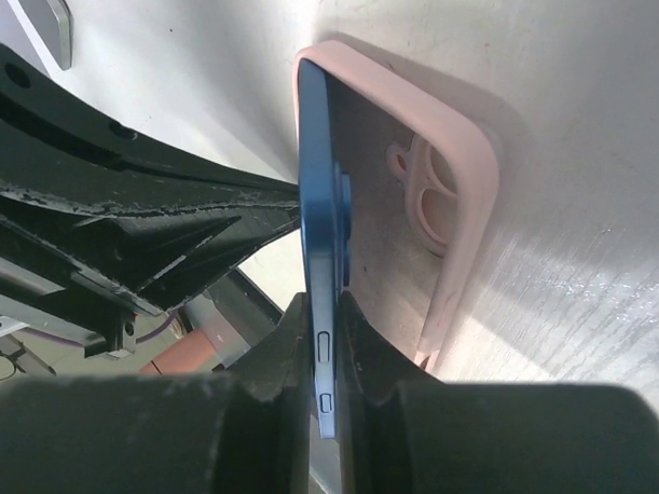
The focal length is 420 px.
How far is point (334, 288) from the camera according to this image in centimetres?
9.8

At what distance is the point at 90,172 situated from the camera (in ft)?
0.409

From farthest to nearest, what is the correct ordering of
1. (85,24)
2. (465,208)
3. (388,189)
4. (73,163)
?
(85,24) > (388,189) > (73,163) > (465,208)

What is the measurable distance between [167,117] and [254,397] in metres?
0.280

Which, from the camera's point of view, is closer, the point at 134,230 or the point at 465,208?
the point at 465,208

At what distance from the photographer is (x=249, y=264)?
326mm

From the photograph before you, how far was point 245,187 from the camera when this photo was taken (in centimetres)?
16.3

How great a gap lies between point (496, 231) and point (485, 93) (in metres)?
0.039

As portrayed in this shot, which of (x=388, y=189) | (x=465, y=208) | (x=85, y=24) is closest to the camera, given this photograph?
(x=465, y=208)

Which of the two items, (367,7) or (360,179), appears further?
(360,179)

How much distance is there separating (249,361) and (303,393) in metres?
0.014

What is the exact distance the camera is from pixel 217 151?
246mm

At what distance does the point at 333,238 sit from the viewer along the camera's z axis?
0.287 feet

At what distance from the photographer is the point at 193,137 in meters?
0.263

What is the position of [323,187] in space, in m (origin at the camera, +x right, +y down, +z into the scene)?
(-0.001, -0.012, 0.086)

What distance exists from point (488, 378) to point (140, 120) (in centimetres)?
31.4

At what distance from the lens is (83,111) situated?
136mm

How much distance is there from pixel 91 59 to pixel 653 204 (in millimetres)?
410

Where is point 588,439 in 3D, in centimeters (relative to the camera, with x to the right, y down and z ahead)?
(1.9, 1.4, 3.1)

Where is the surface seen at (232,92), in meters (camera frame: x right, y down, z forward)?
(-0.044, -0.071, 0.192)

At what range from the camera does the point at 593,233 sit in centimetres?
9.7

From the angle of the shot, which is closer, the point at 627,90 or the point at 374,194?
the point at 627,90

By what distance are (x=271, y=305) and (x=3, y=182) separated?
0.265m
